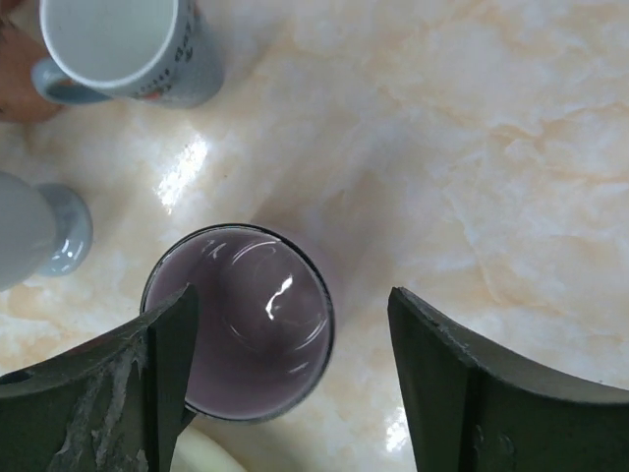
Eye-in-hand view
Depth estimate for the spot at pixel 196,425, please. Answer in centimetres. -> I'd say 27.9 centimetres.
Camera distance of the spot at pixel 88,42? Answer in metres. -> Maybe 0.192 metres.
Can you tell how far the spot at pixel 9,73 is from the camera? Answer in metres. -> I'd say 0.225 metres.
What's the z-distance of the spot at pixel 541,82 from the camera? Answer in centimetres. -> Roughly 24.5 centimetres.
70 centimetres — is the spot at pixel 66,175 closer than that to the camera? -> Yes.
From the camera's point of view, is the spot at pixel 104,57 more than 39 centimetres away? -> No.
